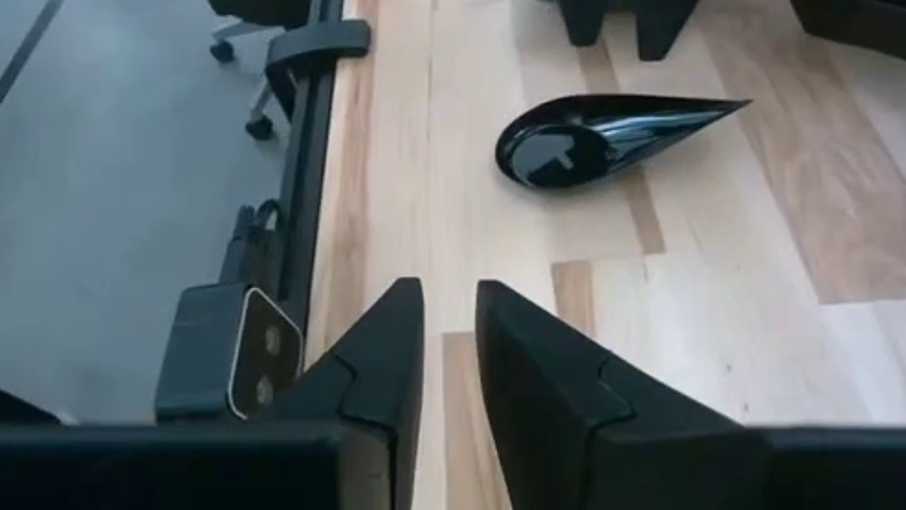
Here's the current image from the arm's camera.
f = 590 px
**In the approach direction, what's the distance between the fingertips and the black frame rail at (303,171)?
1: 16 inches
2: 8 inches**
2

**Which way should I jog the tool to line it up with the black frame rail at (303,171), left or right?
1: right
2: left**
2

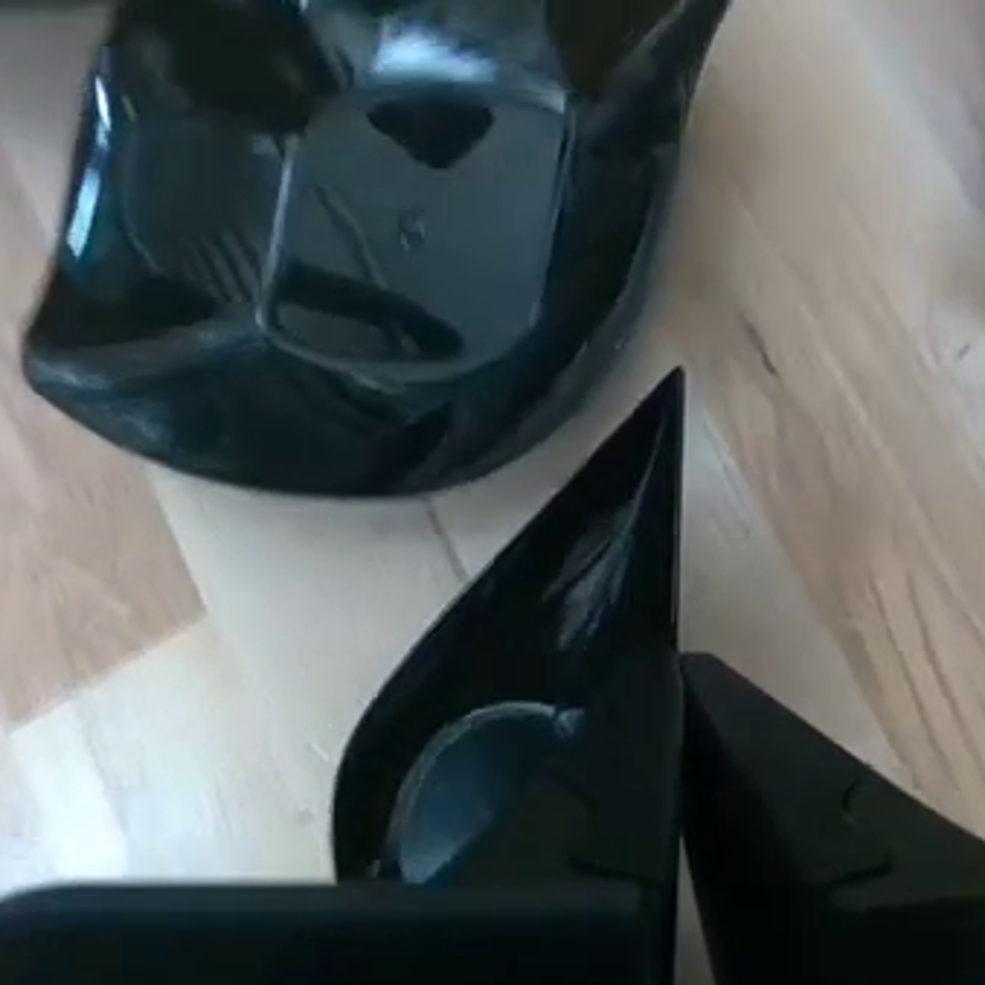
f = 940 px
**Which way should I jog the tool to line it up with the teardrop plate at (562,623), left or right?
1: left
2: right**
1

